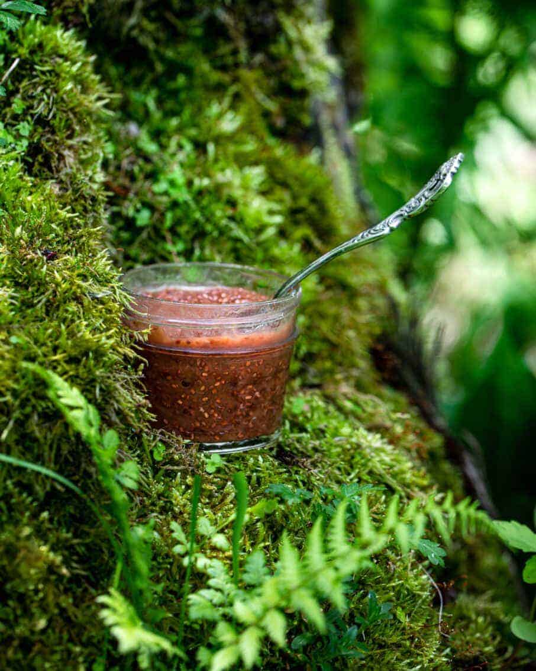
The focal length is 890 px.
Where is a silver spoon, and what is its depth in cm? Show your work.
Location: (384, 225)
Edge pixels: (274, 297), (462, 159)
Size in pixels = √((462 − 274)² + (297 − 159)²) = 233 px
Real size ≈ 10.8 cm
Depth = focal length × real size ÷ size in pixels = 890 × 10.8 ÷ 233 = 41.3 cm
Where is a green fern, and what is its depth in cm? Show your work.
Location: (109, 480)
Edge pixels: (36, 365), (148, 599)
Size in pixels = √((148 − 36)² + (599 − 365)²) = 259 px
Real size ≈ 10.3 cm
Depth = focal length × real size ÷ size in pixels = 890 × 10.3 ÷ 259 = 35.4 cm
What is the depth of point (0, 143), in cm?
43.4
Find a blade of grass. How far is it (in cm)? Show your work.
Location: (191, 553)
Edge pixels: (178, 644), (199, 475)
Size in pixels = √((199 − 178)² + (644 − 475)²) = 170 px
Real size ≈ 7.0 cm
Depth = focal length × real size ÷ size in pixels = 890 × 7.0 ÷ 170 = 36.6 cm
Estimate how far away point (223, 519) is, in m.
0.403
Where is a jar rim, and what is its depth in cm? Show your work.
Location: (214, 265)
Edge pixels: (120, 278), (300, 291)
Size in pixels = √((300 − 120)² + (291 − 278)²) = 180 px
Real size ≈ 9.2 cm
Depth = focal length × real size ÷ size in pixels = 890 × 9.2 ÷ 180 = 45.5 cm
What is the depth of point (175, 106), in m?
0.575
